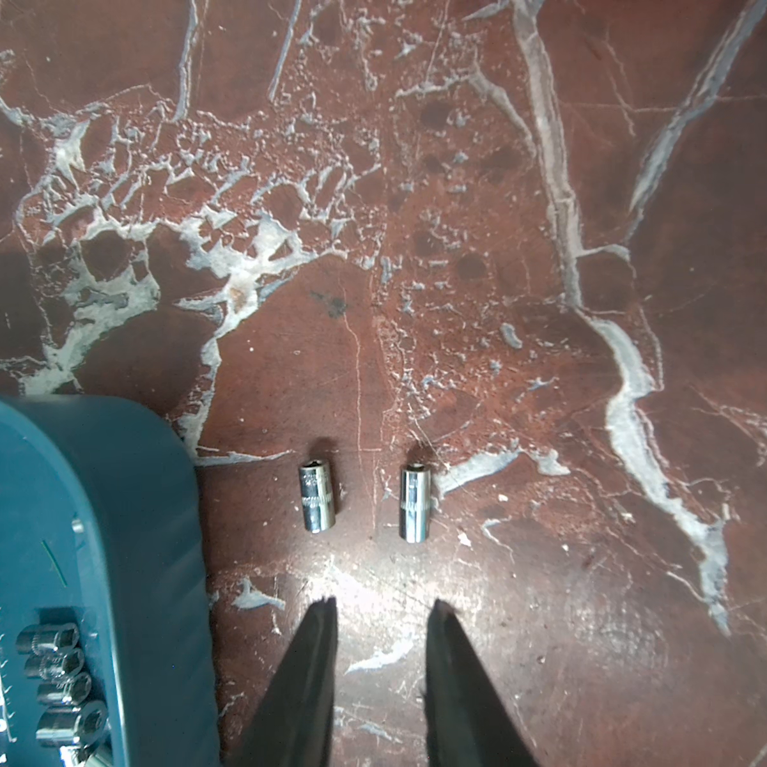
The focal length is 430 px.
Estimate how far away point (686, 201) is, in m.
0.142
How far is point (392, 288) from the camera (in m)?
0.167
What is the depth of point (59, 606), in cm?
21.8
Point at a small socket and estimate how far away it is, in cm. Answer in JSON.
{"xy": [316, 472], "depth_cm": 17.1}
